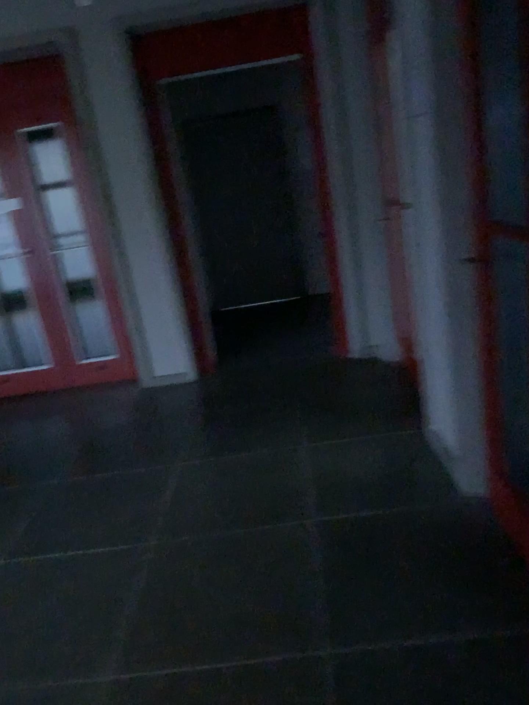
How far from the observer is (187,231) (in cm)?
433

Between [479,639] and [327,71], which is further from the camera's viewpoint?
[327,71]

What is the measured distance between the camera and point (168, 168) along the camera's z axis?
13.4ft

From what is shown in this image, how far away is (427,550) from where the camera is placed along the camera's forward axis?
6.89 ft

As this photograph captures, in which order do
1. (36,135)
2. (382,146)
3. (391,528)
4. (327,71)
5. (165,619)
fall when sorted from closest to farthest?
(165,619), (391,528), (382,146), (327,71), (36,135)

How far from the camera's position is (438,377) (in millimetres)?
2707

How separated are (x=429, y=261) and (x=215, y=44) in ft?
7.69

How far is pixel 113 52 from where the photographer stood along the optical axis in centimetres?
379

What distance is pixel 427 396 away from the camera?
2.97 m

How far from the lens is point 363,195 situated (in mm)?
3961

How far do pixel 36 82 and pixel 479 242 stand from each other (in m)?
3.49

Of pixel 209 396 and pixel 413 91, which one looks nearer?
pixel 413 91

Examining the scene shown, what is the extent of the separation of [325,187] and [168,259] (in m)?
1.21

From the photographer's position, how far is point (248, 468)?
116 inches

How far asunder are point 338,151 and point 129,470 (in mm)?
2489

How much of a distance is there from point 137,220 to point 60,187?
0.72 m

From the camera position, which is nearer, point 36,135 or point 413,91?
point 413,91

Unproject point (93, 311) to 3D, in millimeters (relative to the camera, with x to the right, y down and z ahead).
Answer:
(-1323, -262, 4582)

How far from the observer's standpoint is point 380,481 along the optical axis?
102 inches

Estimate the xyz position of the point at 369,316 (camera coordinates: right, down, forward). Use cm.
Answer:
(76, -20, 419)

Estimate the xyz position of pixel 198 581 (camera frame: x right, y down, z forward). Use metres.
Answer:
(-0.24, 0.86, 2.14)

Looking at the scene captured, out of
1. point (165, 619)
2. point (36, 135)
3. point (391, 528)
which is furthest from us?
point (36, 135)

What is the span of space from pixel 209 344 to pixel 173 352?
326 mm
